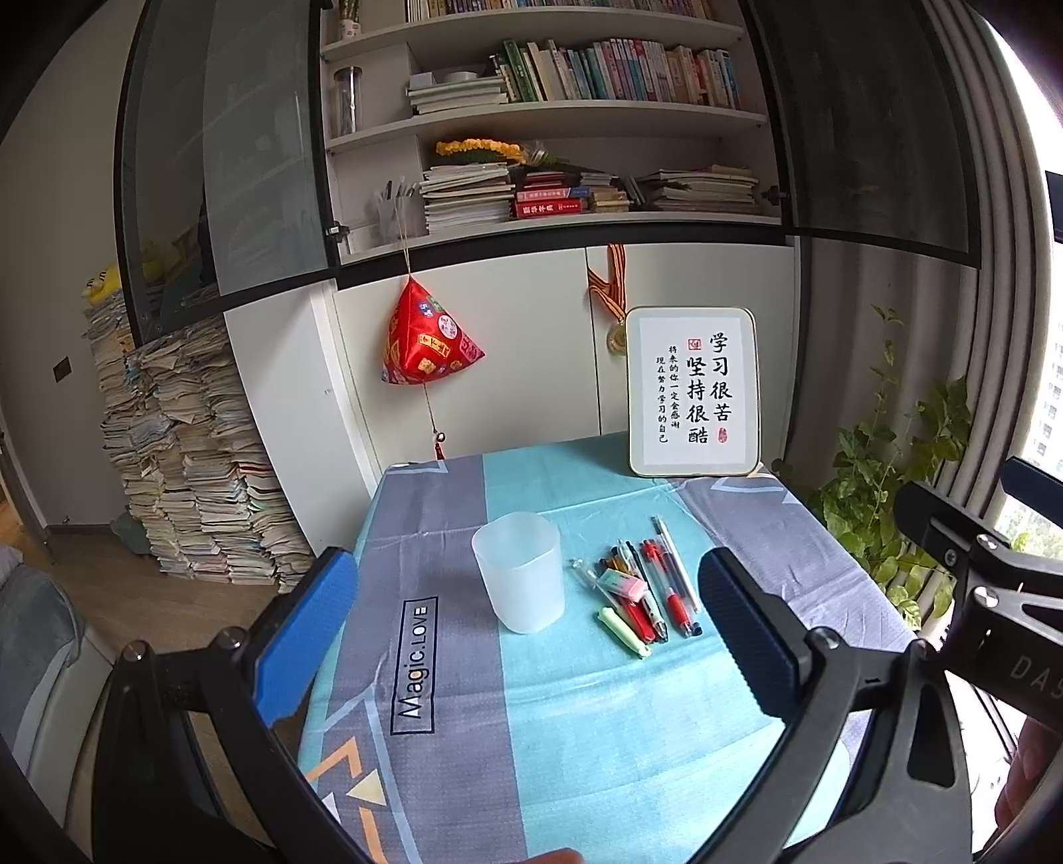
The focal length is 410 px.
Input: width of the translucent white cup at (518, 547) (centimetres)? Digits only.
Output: 6.9
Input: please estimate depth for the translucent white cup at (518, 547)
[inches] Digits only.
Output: 14.6
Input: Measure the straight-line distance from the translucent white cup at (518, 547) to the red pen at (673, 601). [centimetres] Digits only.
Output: 16.1
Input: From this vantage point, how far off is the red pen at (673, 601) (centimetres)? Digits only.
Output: 35.6
